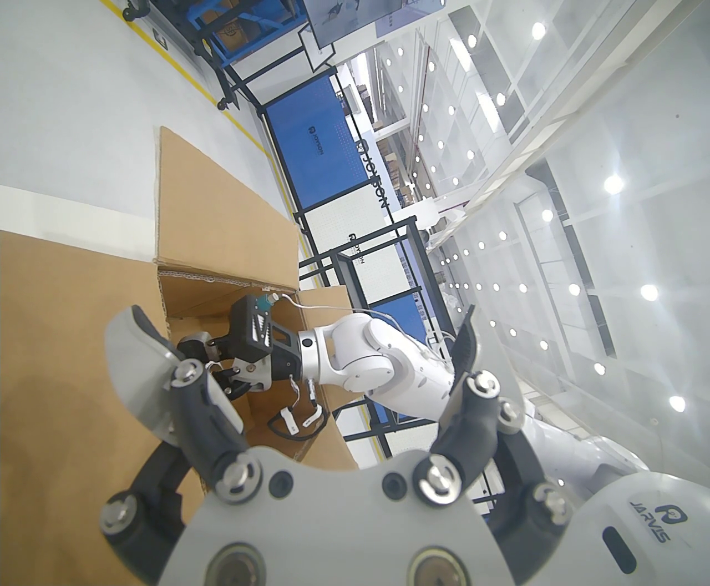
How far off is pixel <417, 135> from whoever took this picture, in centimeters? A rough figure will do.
About 541 centimeters
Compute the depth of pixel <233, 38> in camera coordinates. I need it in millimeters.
About 2385 millimeters
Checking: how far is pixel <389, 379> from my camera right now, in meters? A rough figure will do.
About 0.36 meters
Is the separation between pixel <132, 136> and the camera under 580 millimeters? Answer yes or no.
No
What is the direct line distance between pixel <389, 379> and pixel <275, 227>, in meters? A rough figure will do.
About 0.26 meters
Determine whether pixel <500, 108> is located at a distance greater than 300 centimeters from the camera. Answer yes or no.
Yes
